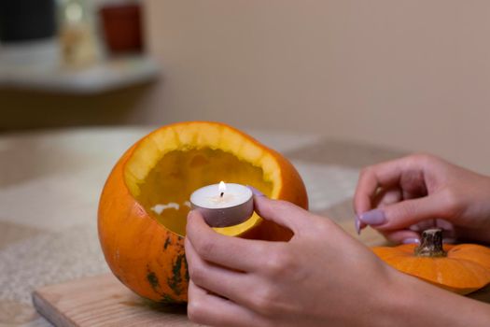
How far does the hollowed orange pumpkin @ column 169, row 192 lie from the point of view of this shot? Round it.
~32 inches
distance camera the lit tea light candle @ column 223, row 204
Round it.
~26 inches
